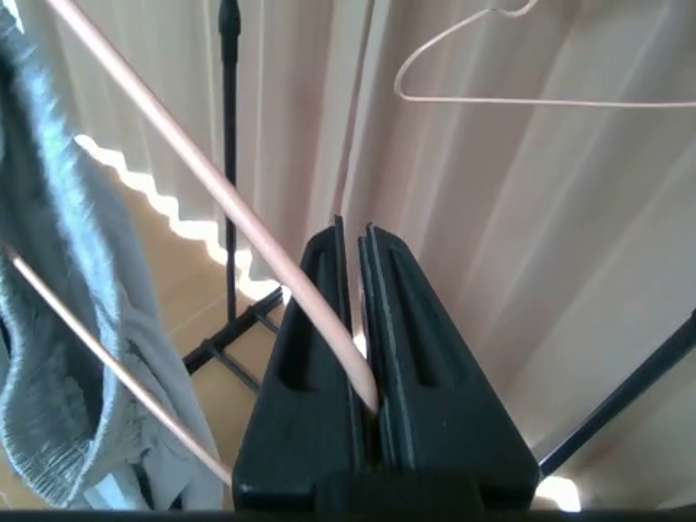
The distance from the camera to the spot at pixel (x=627, y=322) is 31.4 inches.
From where the picture was taken, the spot at pixel (x=627, y=42) is about 22.4 inches away.
The spot at pixel (x=627, y=322) and the spot at pixel (x=601, y=70) are 16.4 inches apart.
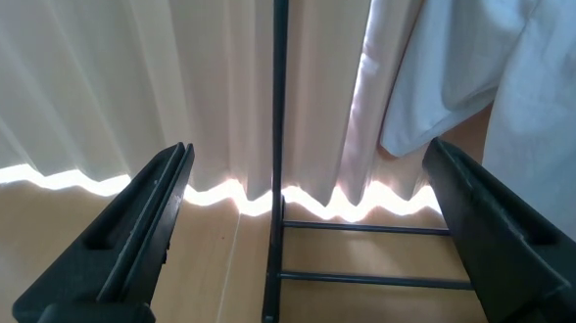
The distance from the camera to the spot at pixel (x=410, y=151) is 32.9 inches.
From where the picture was taken, the spot at pixel (x=18, y=289) is about 31.3 inches away.
The spot at pixel (x=505, y=53) and the spot at pixel (x=18, y=289) are 46.4 inches apart.
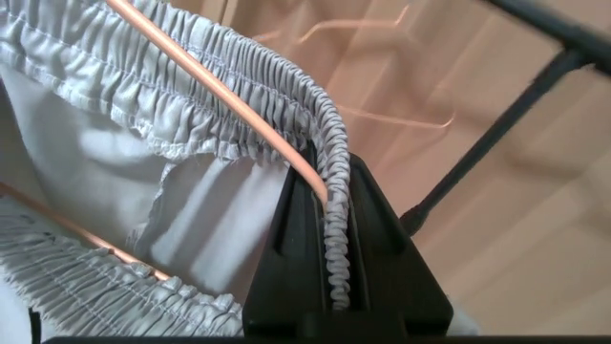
The distance from the camera to the spot at pixel (x=483, y=302) is 30.2 inches.
From where the picture was taken, the spot at pixel (x=431, y=167) is about 25.9 inches away.
The spot at pixel (x=483, y=302) and the spot at pixel (x=348, y=117) are 22.6 inches apart.
